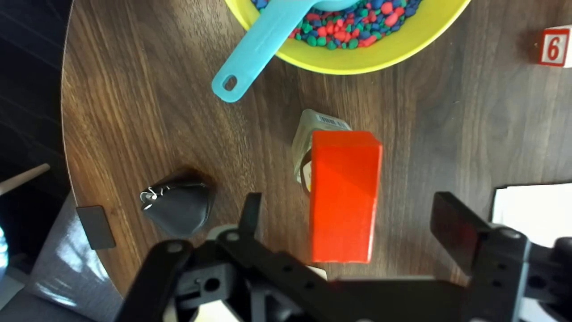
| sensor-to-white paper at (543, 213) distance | 345 mm |
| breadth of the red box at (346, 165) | 30 mm |
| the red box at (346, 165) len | 63 mm |
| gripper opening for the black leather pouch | 52 mm |
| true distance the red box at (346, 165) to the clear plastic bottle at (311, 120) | 125 mm |
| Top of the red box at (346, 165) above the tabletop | 170 mm |
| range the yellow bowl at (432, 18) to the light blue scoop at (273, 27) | 106 mm |
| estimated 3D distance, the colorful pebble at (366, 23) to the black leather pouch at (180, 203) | 206 mm |
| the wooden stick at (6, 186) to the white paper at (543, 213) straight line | 1668 mm |
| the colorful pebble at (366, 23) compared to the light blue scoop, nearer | The light blue scoop |
